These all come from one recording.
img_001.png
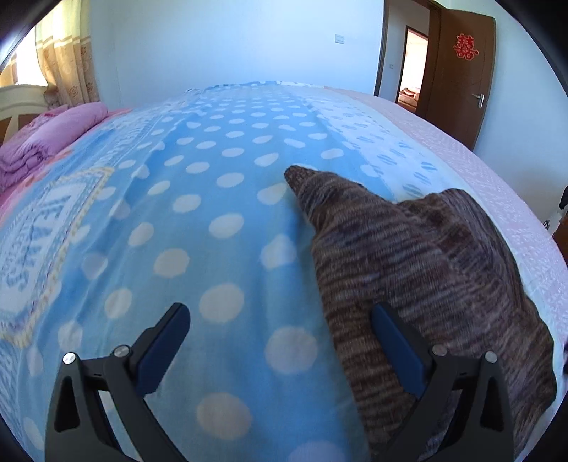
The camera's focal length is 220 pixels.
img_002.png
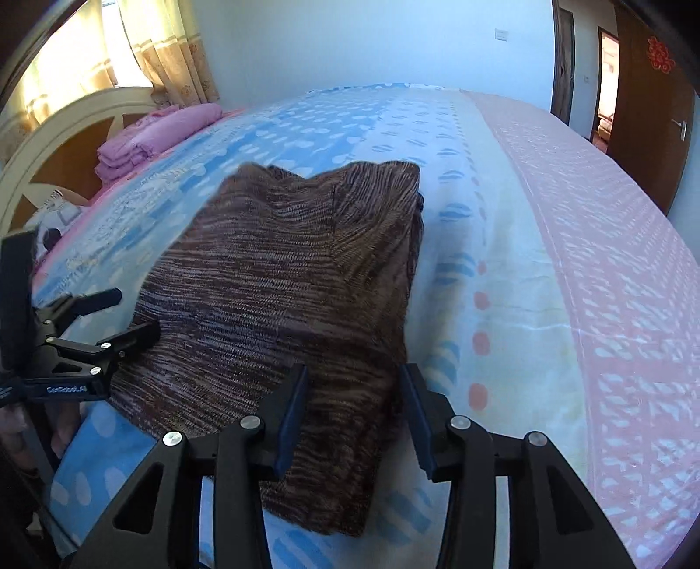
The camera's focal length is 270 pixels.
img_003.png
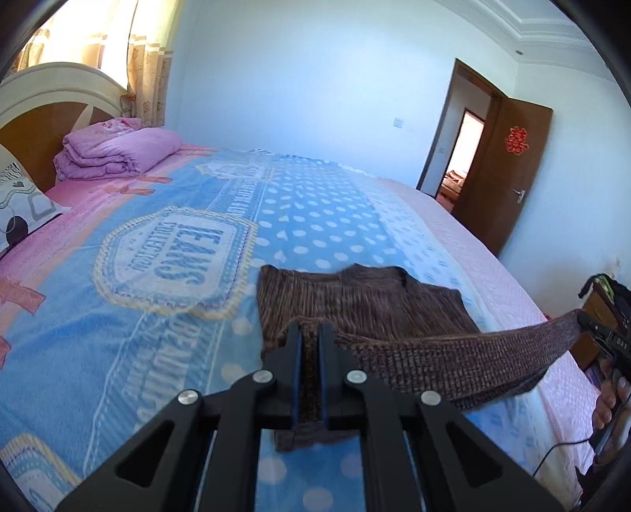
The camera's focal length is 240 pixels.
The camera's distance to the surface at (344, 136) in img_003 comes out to 201.0cm.
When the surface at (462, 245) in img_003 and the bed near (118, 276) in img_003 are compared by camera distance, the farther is the surface at (462, 245) in img_003.
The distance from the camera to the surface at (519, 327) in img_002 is 13.9cm.
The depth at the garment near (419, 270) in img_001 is 10.1cm.
